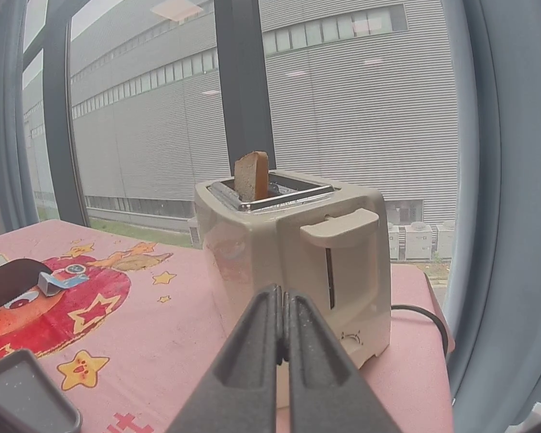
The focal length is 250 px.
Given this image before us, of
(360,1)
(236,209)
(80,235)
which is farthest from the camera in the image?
(80,235)

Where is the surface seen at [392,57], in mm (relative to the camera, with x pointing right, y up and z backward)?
(312, 393, -504)

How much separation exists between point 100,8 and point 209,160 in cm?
116.2

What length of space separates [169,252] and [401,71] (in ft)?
2.254

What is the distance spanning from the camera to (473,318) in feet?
1.526

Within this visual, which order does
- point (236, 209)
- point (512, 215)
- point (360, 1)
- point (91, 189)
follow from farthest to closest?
point (91, 189), point (360, 1), point (512, 215), point (236, 209)

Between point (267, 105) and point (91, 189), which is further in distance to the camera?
point (91, 189)

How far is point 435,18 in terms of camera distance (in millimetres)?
413

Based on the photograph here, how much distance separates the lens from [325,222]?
0.151 meters

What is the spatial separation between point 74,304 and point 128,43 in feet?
3.825

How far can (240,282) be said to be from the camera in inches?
6.50

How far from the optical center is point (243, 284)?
16.2cm

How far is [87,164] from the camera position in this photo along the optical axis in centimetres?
133.9

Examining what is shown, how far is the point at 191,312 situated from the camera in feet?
1.026

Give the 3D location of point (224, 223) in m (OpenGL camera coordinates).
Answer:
(-0.031, -0.005, -0.172)

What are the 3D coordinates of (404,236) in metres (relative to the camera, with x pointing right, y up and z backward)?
(0.380, -0.068, -0.669)

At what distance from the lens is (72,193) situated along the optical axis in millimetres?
1434

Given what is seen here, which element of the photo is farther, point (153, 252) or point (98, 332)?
point (153, 252)

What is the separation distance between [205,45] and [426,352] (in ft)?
3.281

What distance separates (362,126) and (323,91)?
0.471ft

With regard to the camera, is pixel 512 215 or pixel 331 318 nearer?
pixel 331 318

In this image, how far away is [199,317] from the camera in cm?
30.5

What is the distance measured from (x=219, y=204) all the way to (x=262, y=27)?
2.261 feet
